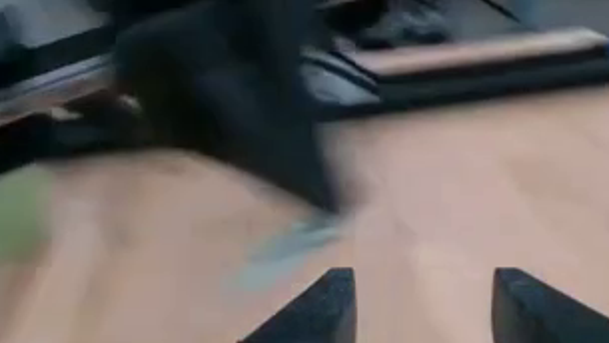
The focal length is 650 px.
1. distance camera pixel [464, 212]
0.429 m
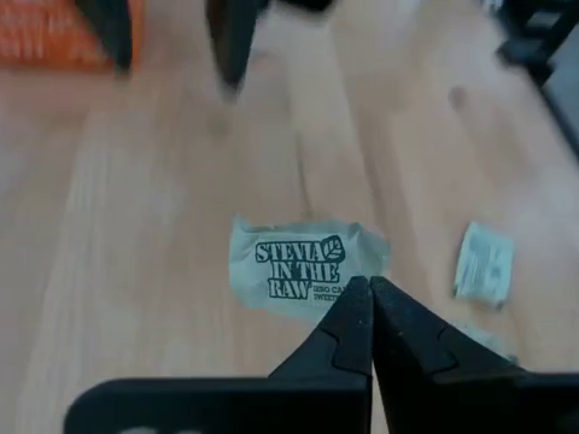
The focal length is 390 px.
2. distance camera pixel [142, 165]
0.261 m
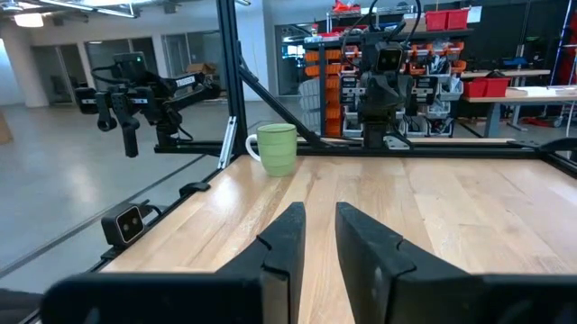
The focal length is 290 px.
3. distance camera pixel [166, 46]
5.102 m
